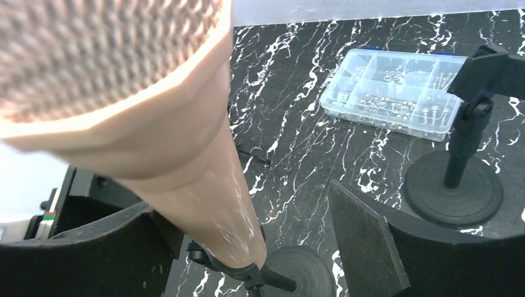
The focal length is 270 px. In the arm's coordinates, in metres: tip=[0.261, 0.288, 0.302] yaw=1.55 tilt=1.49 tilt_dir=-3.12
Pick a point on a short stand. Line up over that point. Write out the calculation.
Short stand: pixel (456, 201)
Where the gripper would land: (350, 273)
Error right in the picture ≈ 0.150 m
Error up in the picture ≈ 0.068 m
Picture right, in the arm's axes = (cos(yaw), sin(yaw)) = (cos(1.55), sin(1.55)) = (0.021, 1.000)
Picture up, in the arm's axes = (-sin(yaw), cos(yaw)) = (-1.000, 0.021)
Move = error right × picture right + error up × picture up = 0.150 × (0.021, 1.000) + 0.068 × (-1.000, 0.021) = (-0.065, 0.151) m
Goal = tip + move = (0.261, 0.288) + (-0.065, 0.151) = (0.196, 0.439) m
Length of the move = √((-0.065)² + 0.151²) = 0.164 m
Lined up before moving (within 0.02 m)? 0.164 ≥ 0.02, so no
